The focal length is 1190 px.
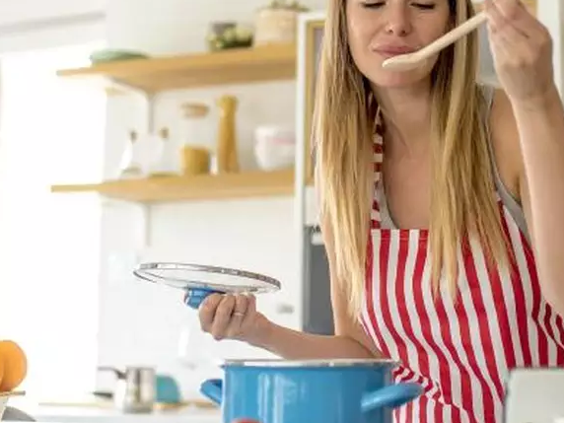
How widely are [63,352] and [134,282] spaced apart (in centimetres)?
67

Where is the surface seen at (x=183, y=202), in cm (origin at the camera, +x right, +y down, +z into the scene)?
(-35, -3, 429)

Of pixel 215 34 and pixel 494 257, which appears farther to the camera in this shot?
pixel 215 34

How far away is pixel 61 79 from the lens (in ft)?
15.7

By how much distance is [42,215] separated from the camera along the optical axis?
16.0ft

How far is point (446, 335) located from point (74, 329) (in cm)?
319

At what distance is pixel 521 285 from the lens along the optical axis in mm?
1684

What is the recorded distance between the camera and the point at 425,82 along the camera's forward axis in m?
1.67

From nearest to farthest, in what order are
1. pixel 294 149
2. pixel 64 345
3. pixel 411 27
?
pixel 411 27 → pixel 294 149 → pixel 64 345

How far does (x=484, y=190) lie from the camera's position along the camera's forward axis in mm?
1616

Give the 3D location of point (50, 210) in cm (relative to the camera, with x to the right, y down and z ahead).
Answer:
(-94, 0, 484)

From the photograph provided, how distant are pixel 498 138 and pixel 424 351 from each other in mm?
338

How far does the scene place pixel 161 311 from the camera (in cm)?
422

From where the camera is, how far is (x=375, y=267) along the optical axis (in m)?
1.73

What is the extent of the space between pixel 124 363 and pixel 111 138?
836 mm

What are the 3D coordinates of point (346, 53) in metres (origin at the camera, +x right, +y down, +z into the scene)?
(0.09, -0.23, 1.70)

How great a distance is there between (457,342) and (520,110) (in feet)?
1.79

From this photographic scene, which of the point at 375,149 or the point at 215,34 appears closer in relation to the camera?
the point at 375,149

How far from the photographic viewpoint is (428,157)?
5.68ft

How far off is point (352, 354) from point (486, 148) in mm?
387

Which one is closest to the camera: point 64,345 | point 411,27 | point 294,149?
point 411,27

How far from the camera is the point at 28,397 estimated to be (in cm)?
445

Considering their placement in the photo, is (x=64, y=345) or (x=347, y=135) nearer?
(x=347, y=135)
